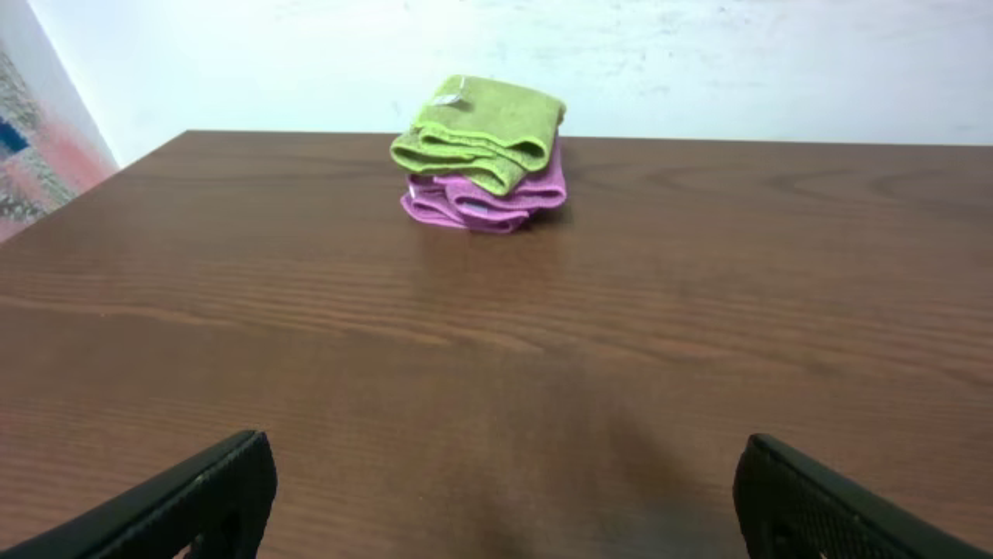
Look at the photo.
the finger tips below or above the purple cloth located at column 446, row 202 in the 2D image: below
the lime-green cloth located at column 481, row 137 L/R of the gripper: left
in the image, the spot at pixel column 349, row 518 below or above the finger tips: below
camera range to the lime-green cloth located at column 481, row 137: 38.9 cm
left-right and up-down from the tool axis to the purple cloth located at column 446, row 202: left: 4.6 cm; down: 5.7 cm
